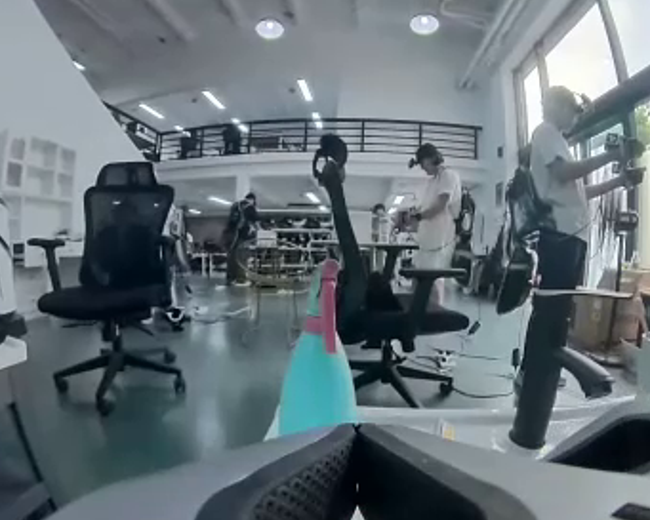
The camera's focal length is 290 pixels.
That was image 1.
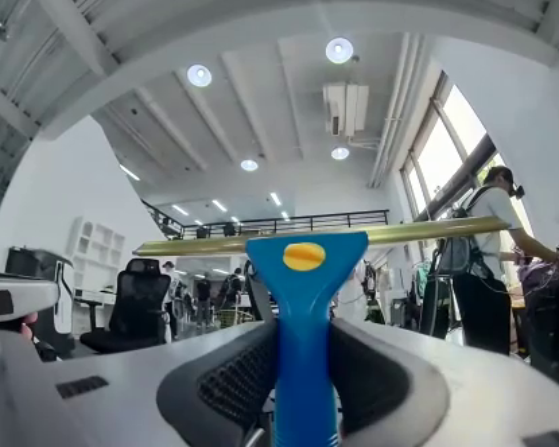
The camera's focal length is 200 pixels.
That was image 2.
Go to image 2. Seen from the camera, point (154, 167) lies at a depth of 7.54 m.
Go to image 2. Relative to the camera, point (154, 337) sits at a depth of 1.43 m.
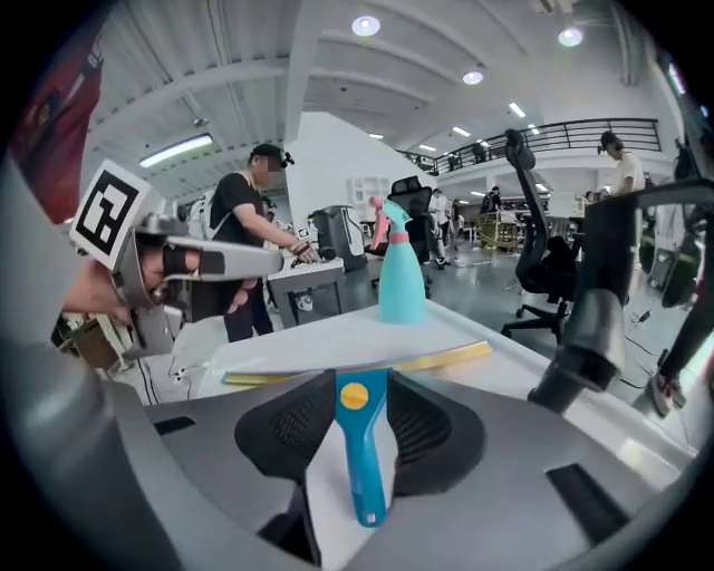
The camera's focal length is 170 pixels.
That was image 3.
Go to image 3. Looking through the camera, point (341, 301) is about 1.04 m away.
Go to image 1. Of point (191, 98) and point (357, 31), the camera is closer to point (357, 31).
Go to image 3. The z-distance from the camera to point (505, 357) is 0.17 m.
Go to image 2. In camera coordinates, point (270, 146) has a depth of 6.98 m.
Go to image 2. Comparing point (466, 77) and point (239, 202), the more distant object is point (239, 202).
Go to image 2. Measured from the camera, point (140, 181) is 8.23 m away.
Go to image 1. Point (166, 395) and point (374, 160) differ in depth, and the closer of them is point (166, 395).
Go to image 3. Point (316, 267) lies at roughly 0.91 m from the camera.
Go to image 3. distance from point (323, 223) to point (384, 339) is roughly 2.57 m
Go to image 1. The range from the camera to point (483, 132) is 5.65 m.
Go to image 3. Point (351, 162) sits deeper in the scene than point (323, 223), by 0.84 m.
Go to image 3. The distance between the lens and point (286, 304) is 0.95 m.
